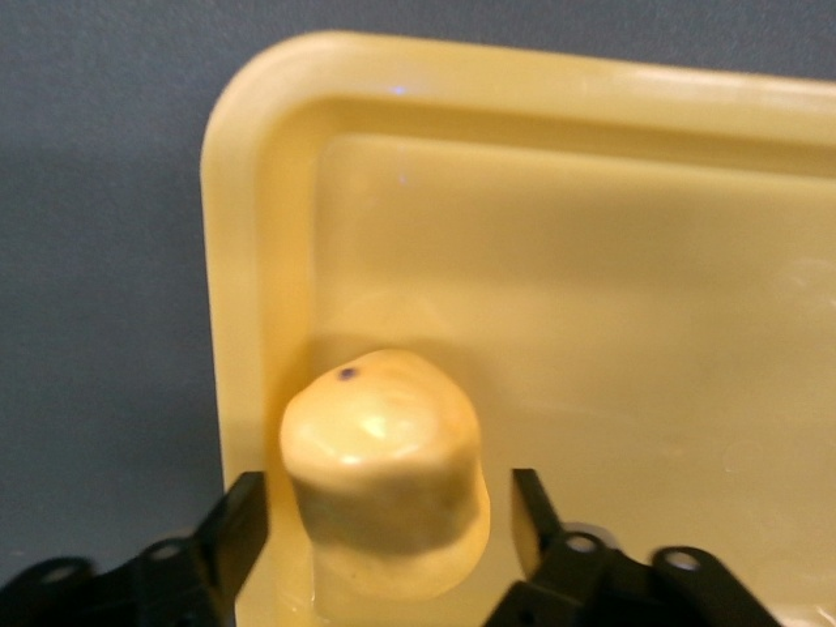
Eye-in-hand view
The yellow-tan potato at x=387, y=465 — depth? 14.4 centimetres
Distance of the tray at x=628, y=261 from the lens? 17.2 centimetres
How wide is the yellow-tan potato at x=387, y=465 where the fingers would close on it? 5.9 centimetres
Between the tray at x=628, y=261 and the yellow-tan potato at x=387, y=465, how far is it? 10.5 centimetres
